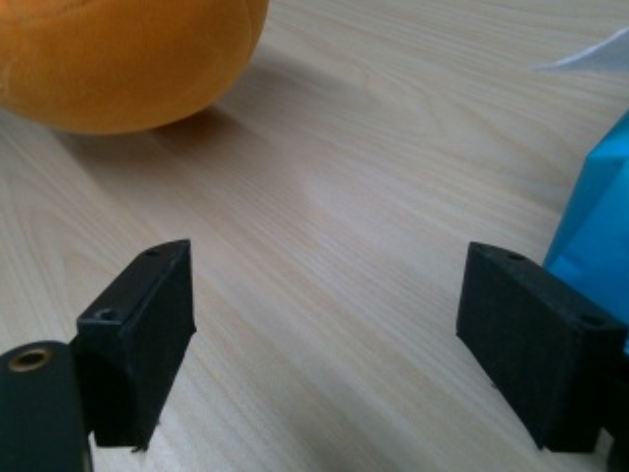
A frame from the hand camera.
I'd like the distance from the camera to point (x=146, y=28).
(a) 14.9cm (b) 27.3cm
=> a
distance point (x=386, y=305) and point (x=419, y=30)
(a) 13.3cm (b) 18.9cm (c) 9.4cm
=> b
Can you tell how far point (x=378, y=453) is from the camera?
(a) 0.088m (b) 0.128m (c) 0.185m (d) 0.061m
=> b
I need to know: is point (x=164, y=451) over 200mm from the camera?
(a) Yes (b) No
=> b
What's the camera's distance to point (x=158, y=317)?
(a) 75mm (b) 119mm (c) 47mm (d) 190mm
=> a
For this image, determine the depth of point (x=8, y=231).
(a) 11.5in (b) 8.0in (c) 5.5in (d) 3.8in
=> b
